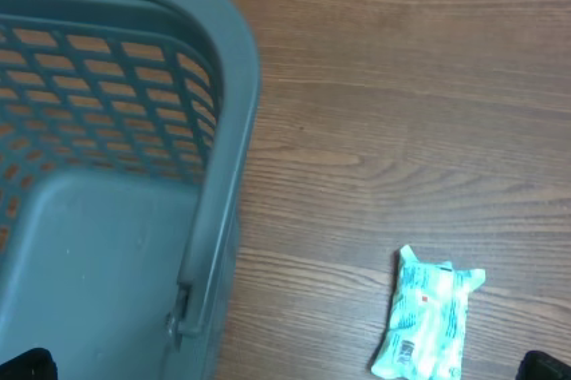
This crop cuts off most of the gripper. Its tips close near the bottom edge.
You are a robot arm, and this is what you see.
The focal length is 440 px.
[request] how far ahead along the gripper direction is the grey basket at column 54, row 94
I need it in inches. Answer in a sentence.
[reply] Projected onto the approach axis, the distance from the fingertips to the grey basket at column 54, row 94 comes to 10.2in.
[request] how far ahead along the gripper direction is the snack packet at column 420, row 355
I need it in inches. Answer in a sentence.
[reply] Projected onto the approach axis, the distance from the fingertips to the snack packet at column 420, row 355 comes to 9.3in.
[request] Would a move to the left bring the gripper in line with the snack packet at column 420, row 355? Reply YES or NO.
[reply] NO
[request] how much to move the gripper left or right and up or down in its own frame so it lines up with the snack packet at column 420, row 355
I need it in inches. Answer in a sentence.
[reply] The in-plane displacement from the gripper axis to the snack packet at column 420, row 355 amounts to 5.0in to the right and 8.5in down.
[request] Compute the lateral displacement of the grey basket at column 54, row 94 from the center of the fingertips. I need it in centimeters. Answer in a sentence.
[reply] To be in line with the grey basket at column 54, row 94, the fingertips should slide 17.0cm to the left.
